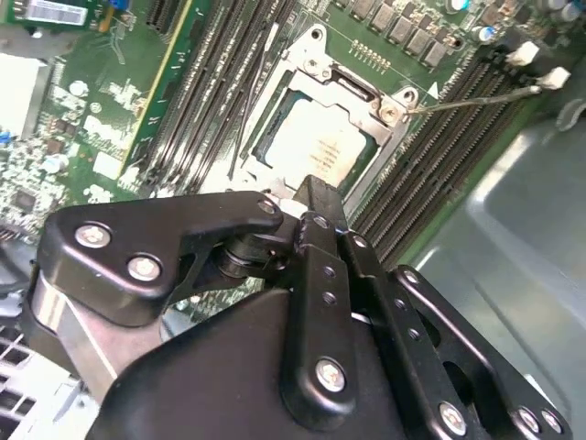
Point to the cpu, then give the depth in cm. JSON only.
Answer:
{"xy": [308, 147], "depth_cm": 19.2}

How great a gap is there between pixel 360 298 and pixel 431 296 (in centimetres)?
2.8

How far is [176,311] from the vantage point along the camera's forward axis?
0.246 metres

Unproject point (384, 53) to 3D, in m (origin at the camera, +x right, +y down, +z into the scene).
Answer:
(0.046, -0.082, 0.180)

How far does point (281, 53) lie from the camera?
180mm

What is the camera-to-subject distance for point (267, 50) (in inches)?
7.05

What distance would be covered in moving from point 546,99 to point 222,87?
0.550 ft

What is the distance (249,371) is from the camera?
63 mm

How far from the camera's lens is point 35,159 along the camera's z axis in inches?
8.02

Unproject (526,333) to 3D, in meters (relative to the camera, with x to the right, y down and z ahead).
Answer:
(0.092, 0.045, 0.140)

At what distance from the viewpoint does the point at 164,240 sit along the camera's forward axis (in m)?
0.077

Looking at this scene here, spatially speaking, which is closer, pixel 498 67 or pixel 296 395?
pixel 296 395

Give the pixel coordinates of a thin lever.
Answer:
(477,102)

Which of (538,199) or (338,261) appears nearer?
(338,261)

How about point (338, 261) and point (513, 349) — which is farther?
point (513, 349)

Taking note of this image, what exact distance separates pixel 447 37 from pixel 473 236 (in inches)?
4.05

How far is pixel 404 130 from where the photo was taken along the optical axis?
19.5 cm

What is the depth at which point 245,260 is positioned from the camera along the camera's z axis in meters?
0.109

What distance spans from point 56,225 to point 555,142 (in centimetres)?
21.1
